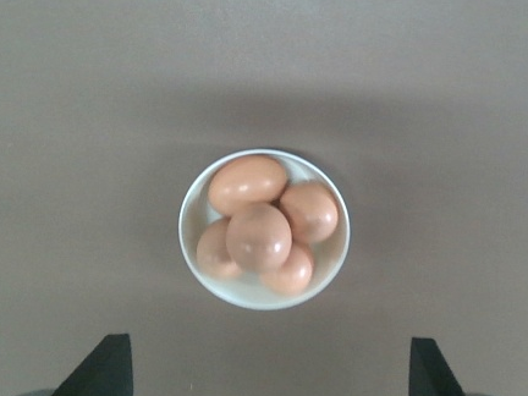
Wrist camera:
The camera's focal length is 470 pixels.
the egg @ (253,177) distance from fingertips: 0.176 m
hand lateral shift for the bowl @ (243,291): left by 0.034 m
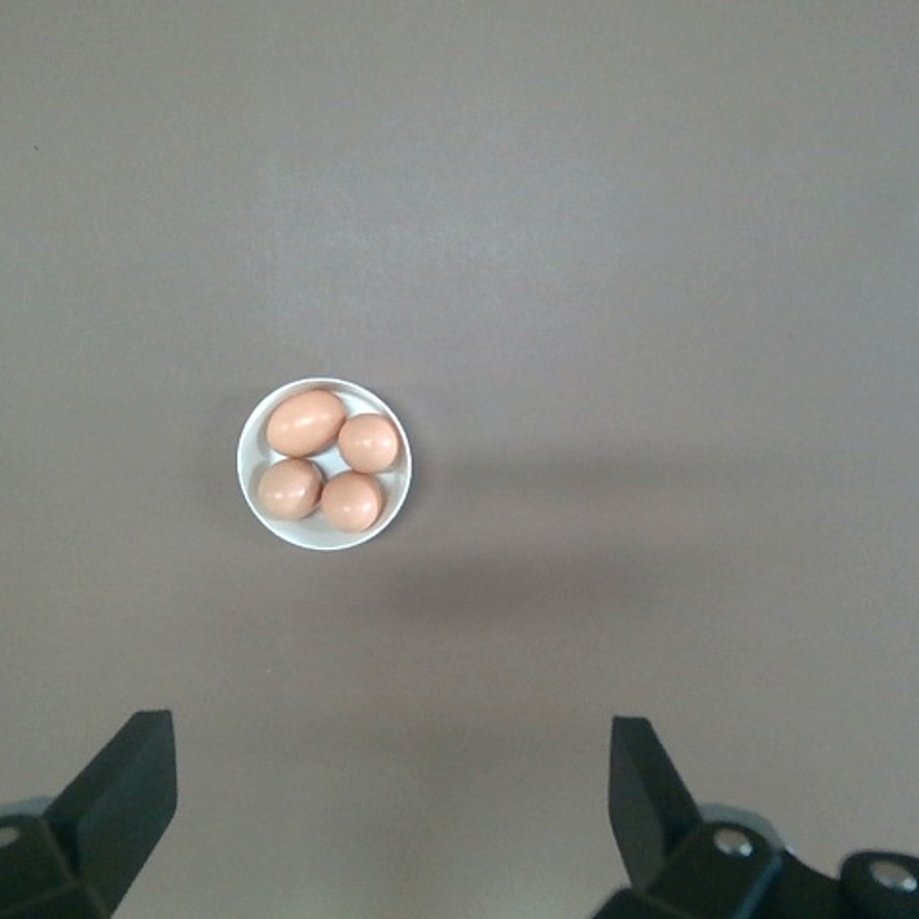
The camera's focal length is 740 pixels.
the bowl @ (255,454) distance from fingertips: 0.388 m
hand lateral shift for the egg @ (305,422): left by 0.084 m
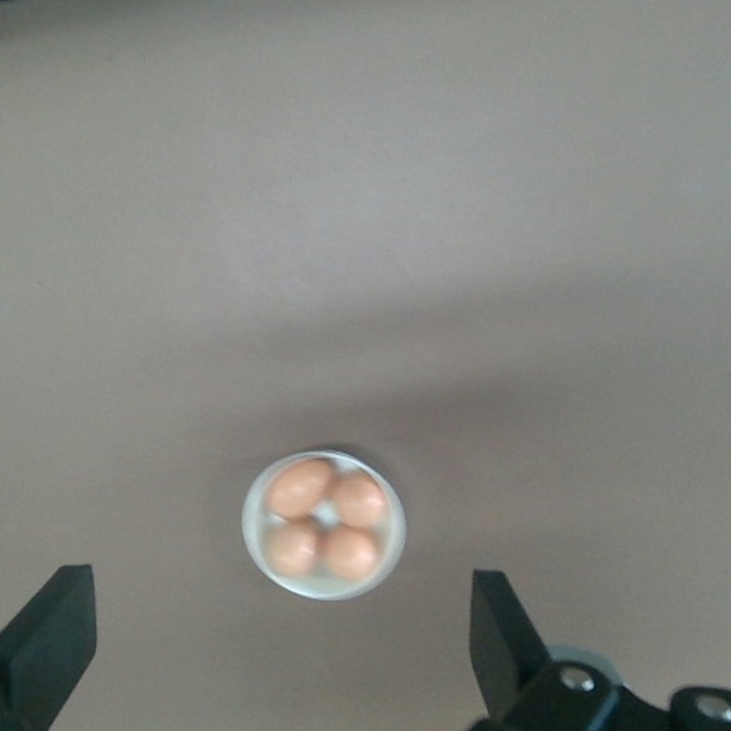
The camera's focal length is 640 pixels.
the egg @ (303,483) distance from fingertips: 0.338 m
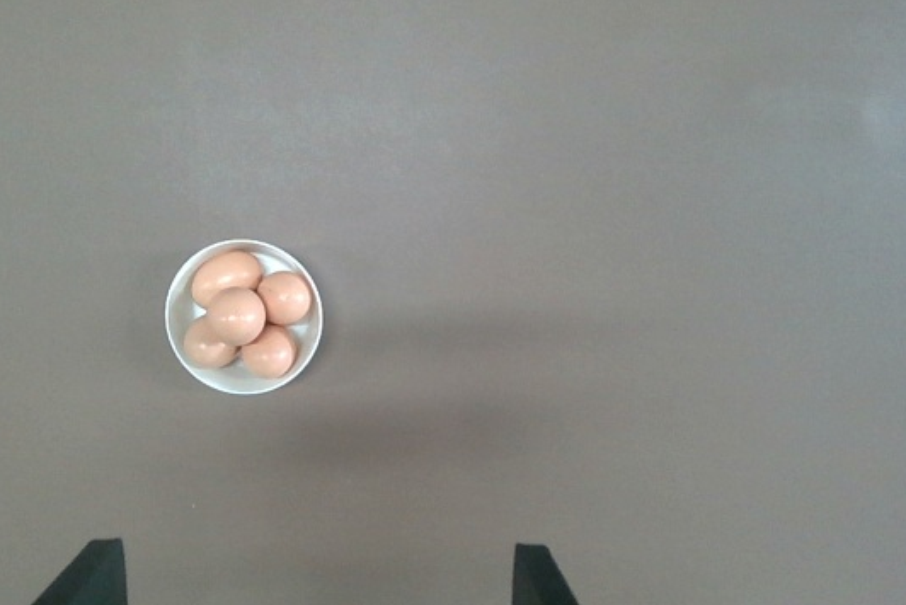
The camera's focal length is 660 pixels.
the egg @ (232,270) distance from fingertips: 0.368 m
